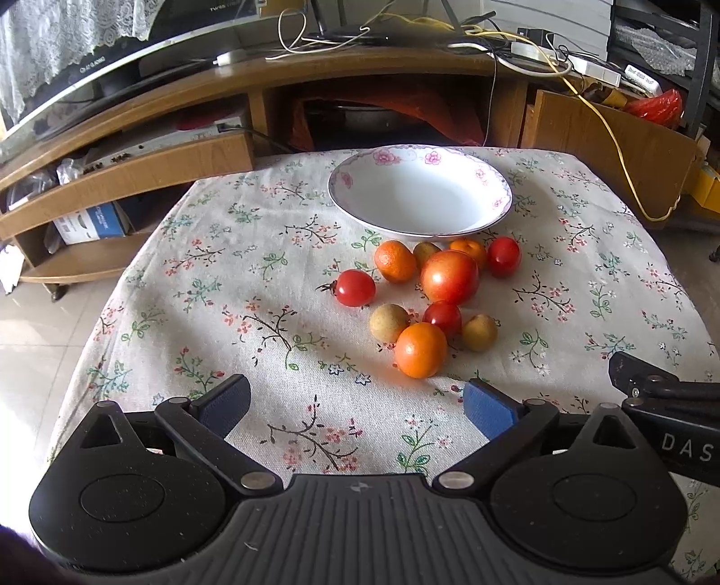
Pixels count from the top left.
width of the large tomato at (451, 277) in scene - 4 cm
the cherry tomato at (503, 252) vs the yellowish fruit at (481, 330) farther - the cherry tomato
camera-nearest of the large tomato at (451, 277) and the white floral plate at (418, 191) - the large tomato
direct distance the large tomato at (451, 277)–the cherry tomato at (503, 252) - 7 cm
